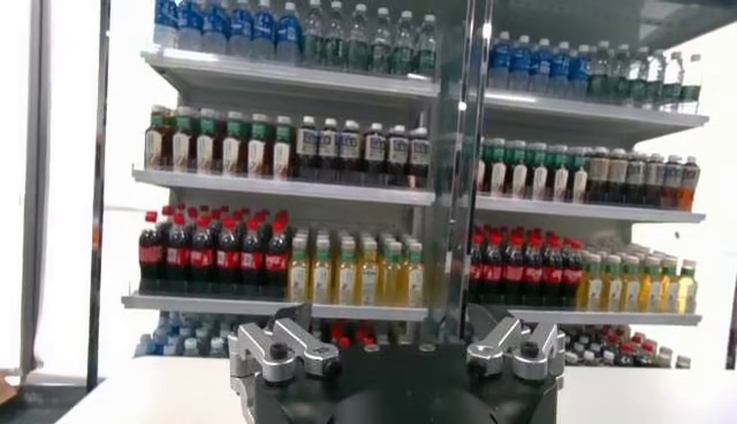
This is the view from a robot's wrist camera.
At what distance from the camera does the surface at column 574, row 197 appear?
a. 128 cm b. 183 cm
a.

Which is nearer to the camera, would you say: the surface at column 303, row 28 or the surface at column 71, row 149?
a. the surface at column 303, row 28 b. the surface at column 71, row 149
a.

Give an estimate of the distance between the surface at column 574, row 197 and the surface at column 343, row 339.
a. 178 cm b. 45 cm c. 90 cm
c.

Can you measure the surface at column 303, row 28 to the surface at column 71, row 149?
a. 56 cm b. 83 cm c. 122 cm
c.

